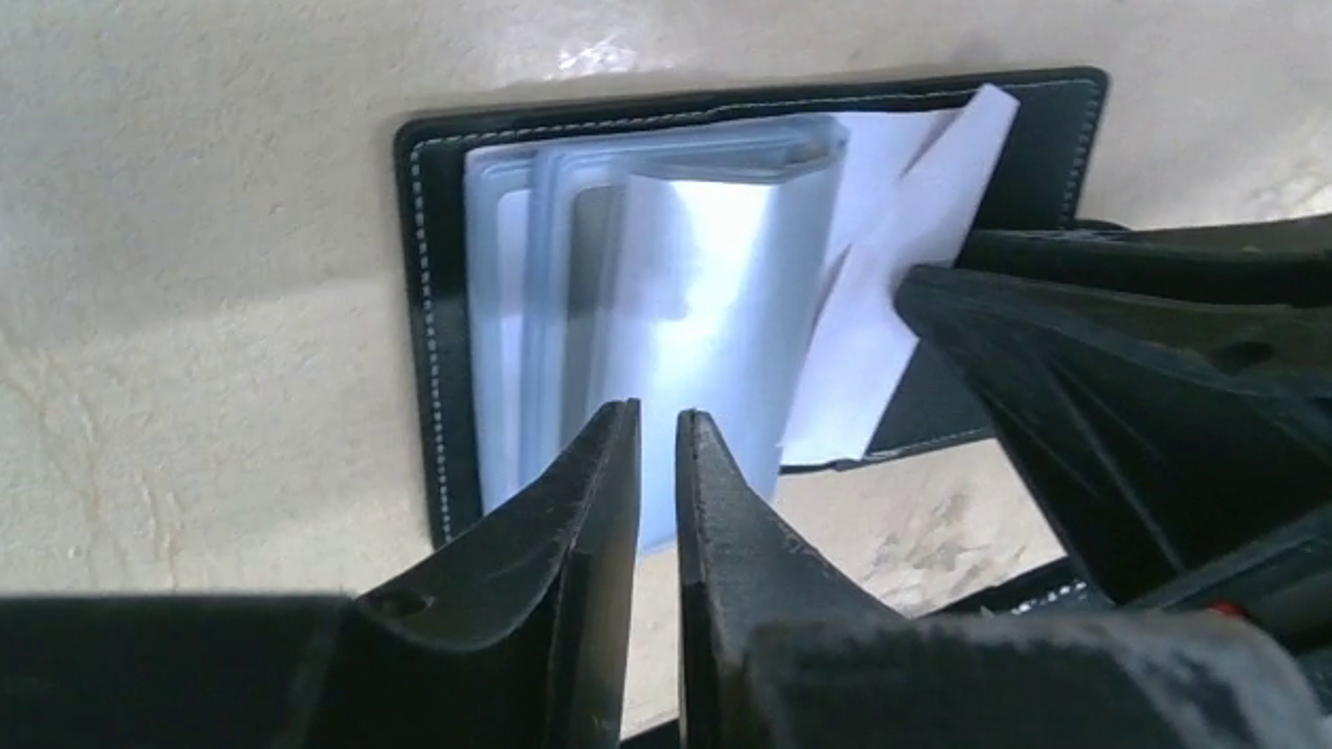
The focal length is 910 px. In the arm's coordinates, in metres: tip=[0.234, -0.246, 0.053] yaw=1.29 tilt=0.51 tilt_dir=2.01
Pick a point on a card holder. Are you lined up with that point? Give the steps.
Card holder: pixel (932, 419)
Spot straight below the gripper: (600, 329)
Offset right in the picture ≈ 0.093 m
Offset up in the picture ≈ -0.059 m
Picture right, in the arm's axes = (cos(yaw), sin(yaw)) = (cos(1.29), sin(1.29)) = (0.277, 0.961)
Picture up, in the arm's axes = (-sin(yaw), cos(yaw)) = (-0.961, 0.277)
Move = offset right · picture right + offset up · picture up = 0.093 · (0.277, 0.961) + (-0.059) · (-0.961, 0.277) = (0.082, 0.073) m
Goal = tip + move = (0.234, -0.246) + (0.082, 0.073) = (0.316, -0.173) m
Distance to move = √(0.082² + 0.073²) = 0.110 m
Lined up (within 0.02 m)? 0.110 ≥ 0.02, so no
